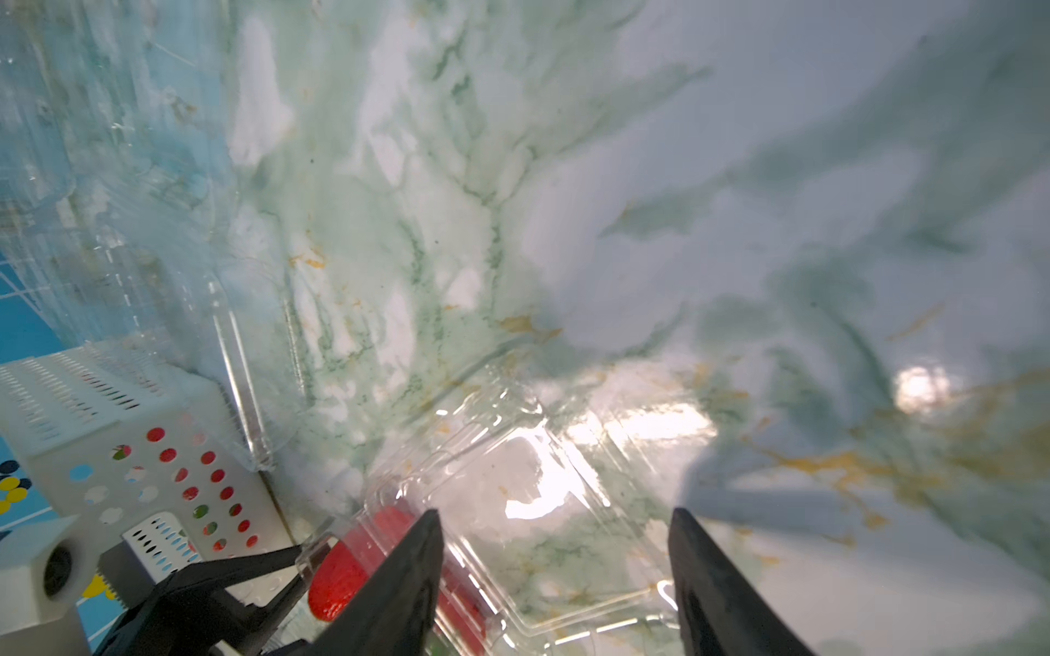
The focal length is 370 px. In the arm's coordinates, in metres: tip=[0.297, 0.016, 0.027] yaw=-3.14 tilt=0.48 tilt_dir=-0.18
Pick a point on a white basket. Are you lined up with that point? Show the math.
White basket: at (111, 447)
Where the gripper would land: (574, 476)
Error right in the picture ≈ -0.264 m
Error up in the picture ≈ -0.060 m (measured in the arm's xy plane; from this camera angle, the point appears above the landing spot)
Picture right, in the arm's axes = (cos(yaw), sin(yaw)) = (cos(-3.14), sin(-3.14)) = (-1.000, -0.002)
Picture up, in the arm's axes = (-sin(yaw), cos(yaw)) = (0.002, -1.000)
Move = error right × picture right + error up × picture up = -0.264 × (-1.000, -0.002) + (-0.060) × (0.002, -1.000) = (0.264, 0.061) m
New position = tip + move = (0.297, 0.016) + (0.264, 0.061) = (0.561, 0.077) m
Distance to move = √(0.264² + 0.061²) = 0.271 m
Lined up (within 0.02 m)? 0.271 ≥ 0.02, so no
